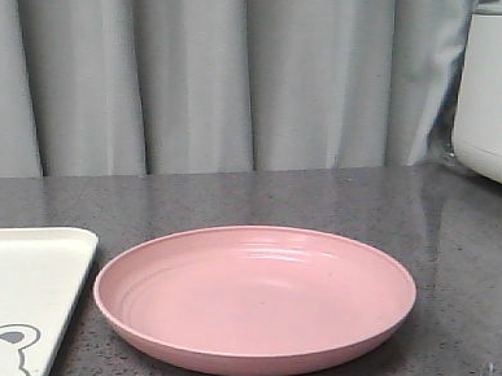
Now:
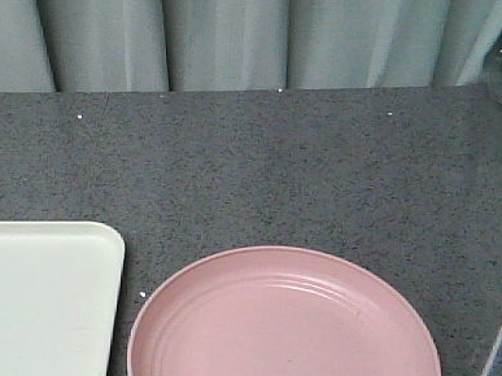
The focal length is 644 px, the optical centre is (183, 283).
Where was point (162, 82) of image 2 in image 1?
[141, 168]
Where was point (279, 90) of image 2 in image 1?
[247, 171]
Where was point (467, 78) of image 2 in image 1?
[416, 158]
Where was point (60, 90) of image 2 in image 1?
[47, 175]
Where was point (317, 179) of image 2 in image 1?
[284, 212]
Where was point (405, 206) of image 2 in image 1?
[369, 223]
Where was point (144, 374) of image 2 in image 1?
[111, 303]
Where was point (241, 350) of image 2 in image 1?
[213, 298]
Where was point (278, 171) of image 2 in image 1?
[247, 209]
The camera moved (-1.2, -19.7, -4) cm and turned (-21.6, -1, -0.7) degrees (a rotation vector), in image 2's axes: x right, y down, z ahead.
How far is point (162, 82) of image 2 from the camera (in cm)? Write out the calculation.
Match in image 1: (141, 168)
Lens distortion: small
Without the rotation = (141, 168) rotated by (21.6, 1, 0.7) degrees = (150, -115)
Disparity in y = -115 − 82 = -197 px
Pixels from centre = -115 − 283 = -398 px
Depth = (focal length × move down − pixels from centre × move ahead) / disparity = (644 × (-19.7) − (-398) × (-4)) / (-197) = (-12686.8 − 1592) / (-197) = -14278.8 / (-197) = 72.5 cm
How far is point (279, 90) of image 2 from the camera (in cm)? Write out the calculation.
Match in image 1: (247, 171)
Lens distortion: small
Without the rotation = (247, 171) rotated by (21.6, 1, 0.7) degrees = (273, -111)
Disparity in y = -111 − 90 = -201 px
Pixels from centre = -111 − 283 = -394 px
Depth = (focal length × move down − pixels from centre × move ahead) / disparity = (644 × (-19.7) − (-394) × (-4)) / (-201) = (-12686.8 − 1576) / (-201) = -14262.8 / (-201) = 71.0 cm
